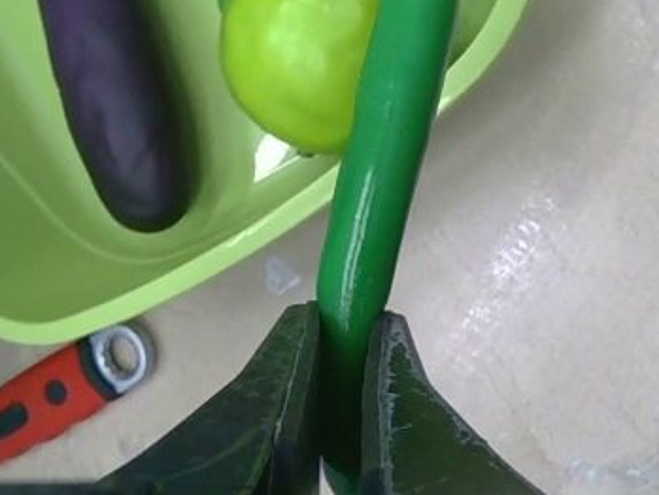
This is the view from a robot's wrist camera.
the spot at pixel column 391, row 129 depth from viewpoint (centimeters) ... 13
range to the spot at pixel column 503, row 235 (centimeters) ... 31
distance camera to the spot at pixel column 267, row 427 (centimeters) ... 9
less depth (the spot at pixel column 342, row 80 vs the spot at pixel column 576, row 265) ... spot at pixel column 342, row 80
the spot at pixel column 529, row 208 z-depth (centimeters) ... 31
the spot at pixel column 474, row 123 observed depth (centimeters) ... 31
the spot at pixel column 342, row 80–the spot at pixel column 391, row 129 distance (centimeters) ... 13
